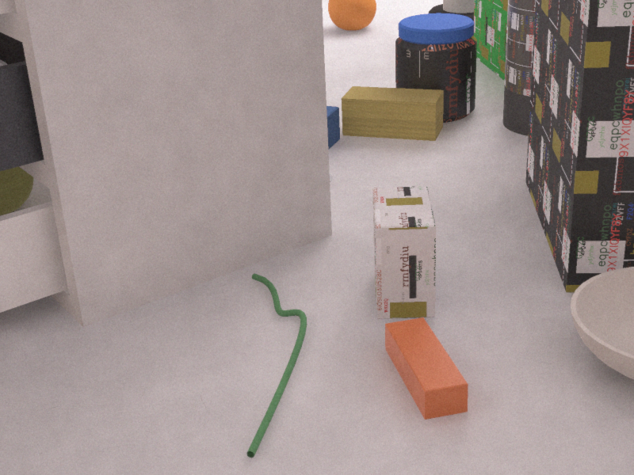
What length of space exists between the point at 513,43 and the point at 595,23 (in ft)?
1.12

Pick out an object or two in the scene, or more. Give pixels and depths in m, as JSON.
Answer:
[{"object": "jar", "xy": [439, 59], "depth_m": 0.914}]

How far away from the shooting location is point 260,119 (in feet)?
2.12

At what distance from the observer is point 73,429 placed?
0.52 metres

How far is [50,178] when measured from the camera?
1.896ft

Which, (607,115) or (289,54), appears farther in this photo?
(289,54)

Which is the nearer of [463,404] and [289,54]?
[463,404]

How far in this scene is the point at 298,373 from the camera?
0.56 meters

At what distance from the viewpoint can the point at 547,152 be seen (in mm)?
690

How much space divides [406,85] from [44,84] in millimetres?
473

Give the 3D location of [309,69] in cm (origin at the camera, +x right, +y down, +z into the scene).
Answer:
(-0.5, -11.9, 65.7)

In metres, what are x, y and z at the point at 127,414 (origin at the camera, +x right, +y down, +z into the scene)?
(-0.107, 0.100, 0.525)

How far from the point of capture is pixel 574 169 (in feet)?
1.94

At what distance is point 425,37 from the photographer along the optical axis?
0.91 meters

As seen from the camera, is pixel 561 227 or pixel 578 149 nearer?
pixel 578 149

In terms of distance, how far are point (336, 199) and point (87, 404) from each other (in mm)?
318

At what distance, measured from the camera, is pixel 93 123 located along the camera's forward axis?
57.1 cm

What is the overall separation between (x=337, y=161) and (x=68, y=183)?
33.9 centimetres
